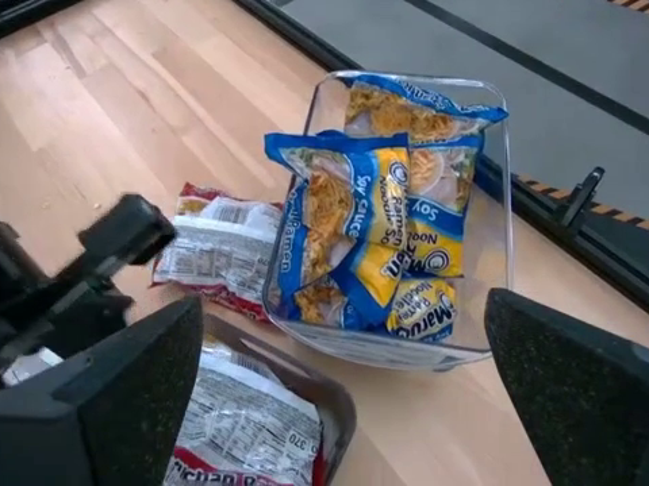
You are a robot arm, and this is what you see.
Query: gripper pushed 0.1 m where it points... still short of the blue-and-yellow noodle packet at (434, 231)?
Result: yep
Query: How far is the red Maruchan packet at (215, 258) from my fingertips? (in m)
Result: 0.273 m
Query: Compute the lateral displacement of the blue-and-yellow noodle packet at (434, 231) from the center of the fingertips. (in m)
Result: right by 0.085 m
